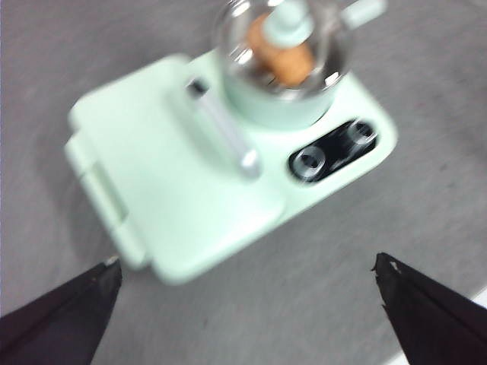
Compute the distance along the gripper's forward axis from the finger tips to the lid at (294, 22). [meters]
0.281
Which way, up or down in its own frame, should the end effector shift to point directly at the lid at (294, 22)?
up
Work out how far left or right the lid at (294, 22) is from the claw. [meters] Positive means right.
0.045
